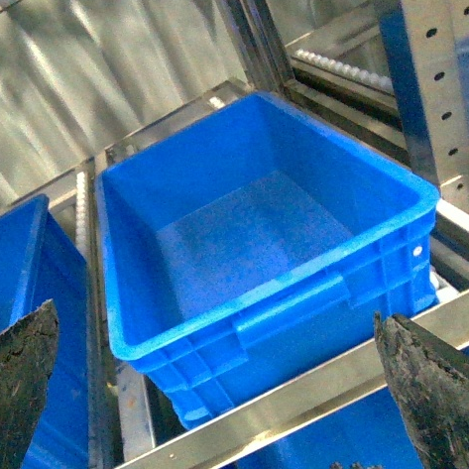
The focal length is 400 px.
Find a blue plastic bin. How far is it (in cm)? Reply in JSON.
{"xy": [260, 235], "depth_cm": 65.9}
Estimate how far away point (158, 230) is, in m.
0.79
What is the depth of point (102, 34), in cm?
111.5
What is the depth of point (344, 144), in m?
0.46
